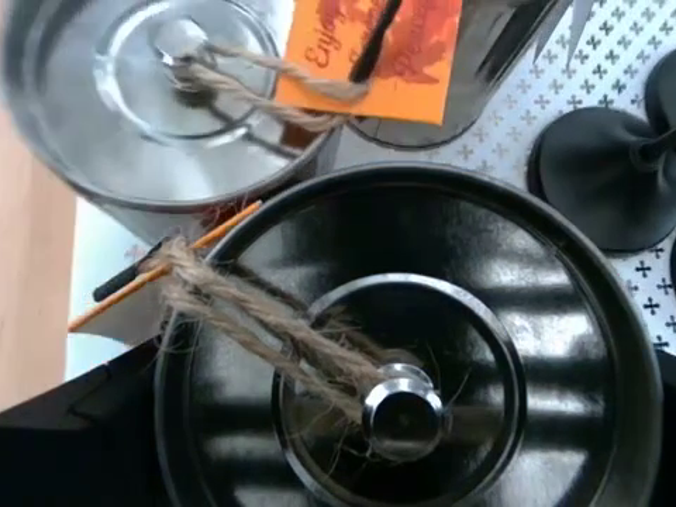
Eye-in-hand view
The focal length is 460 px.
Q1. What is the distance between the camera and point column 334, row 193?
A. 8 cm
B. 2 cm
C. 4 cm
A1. A

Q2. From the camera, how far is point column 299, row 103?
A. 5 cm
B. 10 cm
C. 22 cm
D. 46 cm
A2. B

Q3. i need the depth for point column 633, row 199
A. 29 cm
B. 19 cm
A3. B

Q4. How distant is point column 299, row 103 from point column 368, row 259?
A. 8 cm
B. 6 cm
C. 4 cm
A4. C

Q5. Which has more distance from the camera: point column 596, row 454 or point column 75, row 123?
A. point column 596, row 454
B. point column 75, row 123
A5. B

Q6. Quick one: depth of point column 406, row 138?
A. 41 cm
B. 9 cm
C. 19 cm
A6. C

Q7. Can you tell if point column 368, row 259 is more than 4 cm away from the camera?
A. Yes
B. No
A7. A

